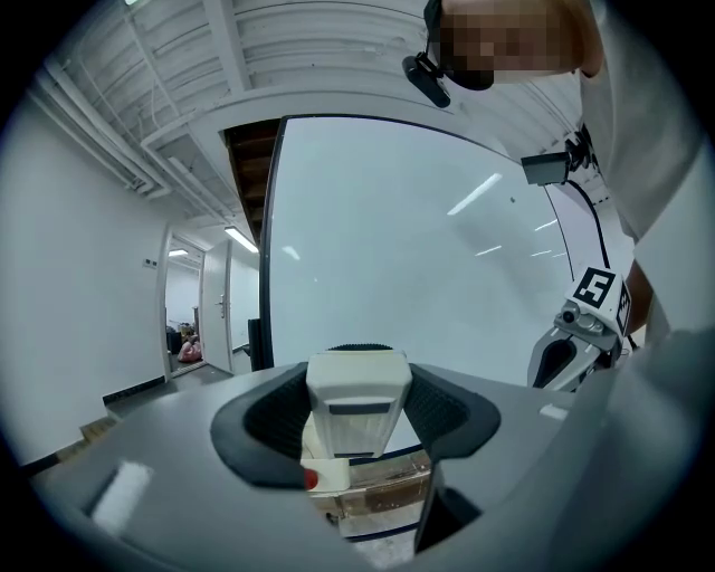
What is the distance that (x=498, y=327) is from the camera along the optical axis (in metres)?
0.338

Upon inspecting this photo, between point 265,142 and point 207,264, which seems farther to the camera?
point 207,264

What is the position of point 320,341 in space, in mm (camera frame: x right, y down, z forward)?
(-64, 100, 284)

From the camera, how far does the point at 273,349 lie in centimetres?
27.1

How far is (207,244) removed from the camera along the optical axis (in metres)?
2.339

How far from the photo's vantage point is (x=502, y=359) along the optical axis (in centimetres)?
32.9

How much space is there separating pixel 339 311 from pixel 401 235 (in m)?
0.198

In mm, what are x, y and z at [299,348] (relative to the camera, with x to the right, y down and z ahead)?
(-99, 112, 278)

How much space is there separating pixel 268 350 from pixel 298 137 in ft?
1.651

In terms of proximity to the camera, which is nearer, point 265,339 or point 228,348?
point 265,339

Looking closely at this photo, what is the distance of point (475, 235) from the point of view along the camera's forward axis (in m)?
0.364

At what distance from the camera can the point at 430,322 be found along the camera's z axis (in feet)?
1.036

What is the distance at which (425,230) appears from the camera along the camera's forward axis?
13.52 inches

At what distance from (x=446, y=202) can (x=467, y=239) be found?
10.5 centimetres

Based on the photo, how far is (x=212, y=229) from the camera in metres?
2.343

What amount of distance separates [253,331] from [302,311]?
94 millimetres

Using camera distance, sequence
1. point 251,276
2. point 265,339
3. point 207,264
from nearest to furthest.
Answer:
point 265,339 → point 207,264 → point 251,276
